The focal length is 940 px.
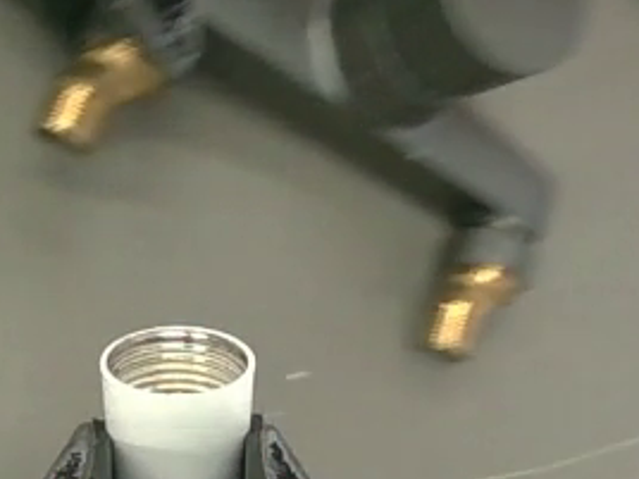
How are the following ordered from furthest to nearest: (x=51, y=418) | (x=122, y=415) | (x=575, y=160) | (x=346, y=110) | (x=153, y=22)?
(x=575, y=160)
(x=346, y=110)
(x=51, y=418)
(x=153, y=22)
(x=122, y=415)

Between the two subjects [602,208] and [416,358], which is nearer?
[416,358]

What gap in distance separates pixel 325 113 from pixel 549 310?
0.123 metres

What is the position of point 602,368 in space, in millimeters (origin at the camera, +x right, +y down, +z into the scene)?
(109, 51, 375)

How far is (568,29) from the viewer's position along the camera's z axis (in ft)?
0.892

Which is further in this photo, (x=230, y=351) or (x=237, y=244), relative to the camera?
(x=237, y=244)

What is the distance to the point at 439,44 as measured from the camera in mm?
266

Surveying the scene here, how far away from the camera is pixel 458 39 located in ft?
0.852

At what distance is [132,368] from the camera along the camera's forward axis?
0.450 feet

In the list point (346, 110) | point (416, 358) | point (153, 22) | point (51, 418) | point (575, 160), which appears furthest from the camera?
point (575, 160)

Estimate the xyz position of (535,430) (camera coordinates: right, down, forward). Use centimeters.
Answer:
(8.0, 7.2, 35.5)

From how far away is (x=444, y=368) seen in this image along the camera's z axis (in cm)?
34.3

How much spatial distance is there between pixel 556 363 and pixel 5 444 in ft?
0.683

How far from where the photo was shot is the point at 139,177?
306 millimetres

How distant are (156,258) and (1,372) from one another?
0.205ft

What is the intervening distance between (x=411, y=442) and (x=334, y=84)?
12.7 cm

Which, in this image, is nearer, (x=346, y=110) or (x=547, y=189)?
(x=346, y=110)

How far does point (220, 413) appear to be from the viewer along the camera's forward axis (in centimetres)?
13.0

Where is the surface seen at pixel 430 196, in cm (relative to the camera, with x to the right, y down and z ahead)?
(3.9, -1.5, 34.5)

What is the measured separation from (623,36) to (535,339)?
140 mm

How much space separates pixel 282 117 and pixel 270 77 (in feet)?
0.083

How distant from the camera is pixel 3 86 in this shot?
0.959 ft

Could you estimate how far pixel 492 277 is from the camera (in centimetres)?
33.8
